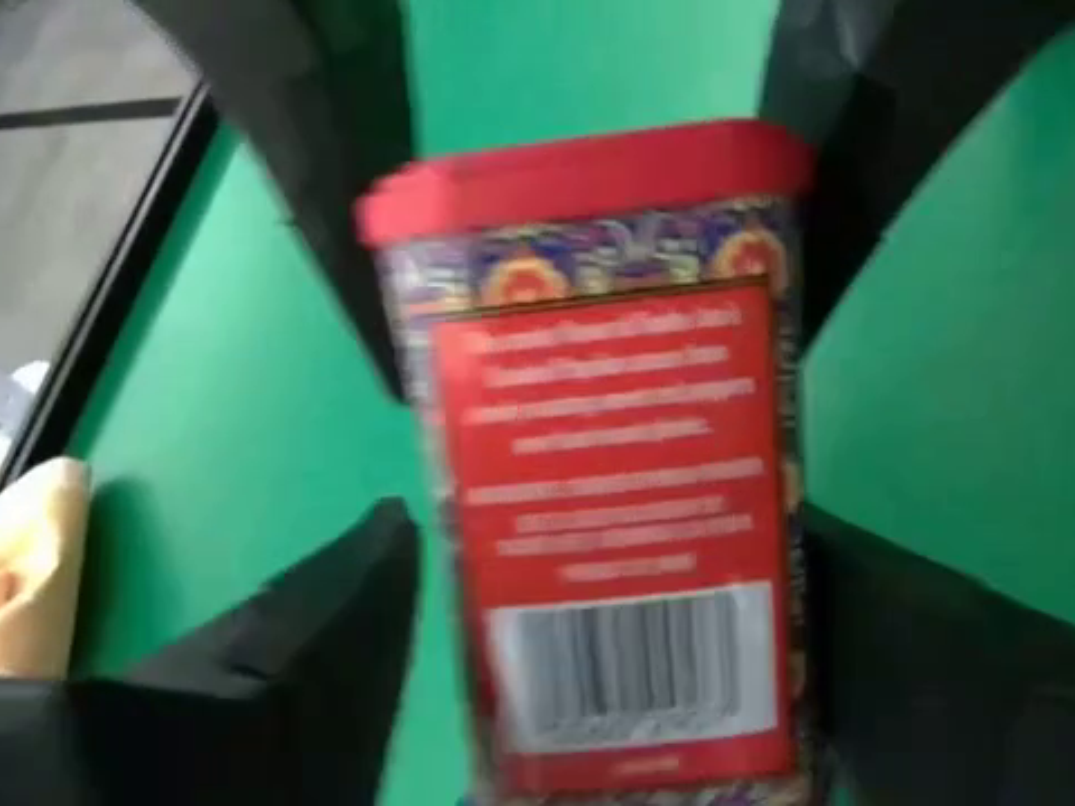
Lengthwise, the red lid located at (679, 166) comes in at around 41 millimetres.
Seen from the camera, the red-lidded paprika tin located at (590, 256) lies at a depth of 62 millimetres.
